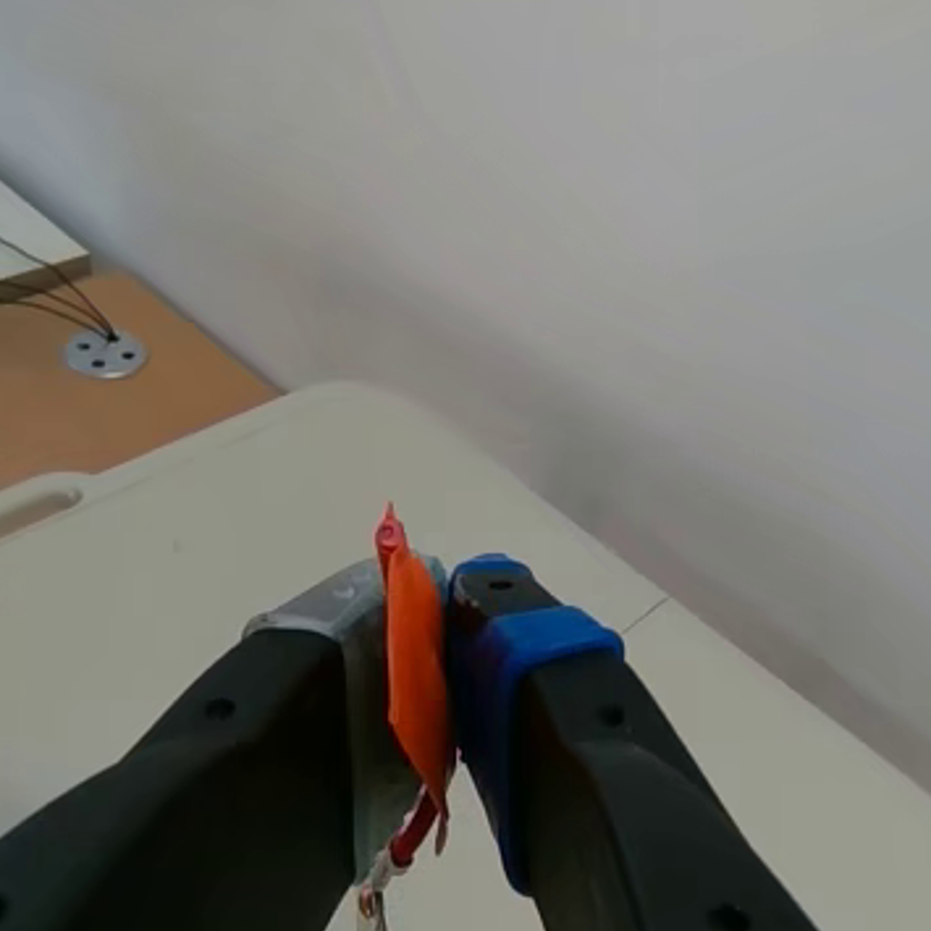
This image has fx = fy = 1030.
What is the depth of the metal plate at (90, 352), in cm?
94.1
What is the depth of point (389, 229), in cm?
82.2
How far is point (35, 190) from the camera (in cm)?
112.5
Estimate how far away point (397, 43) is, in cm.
72.9
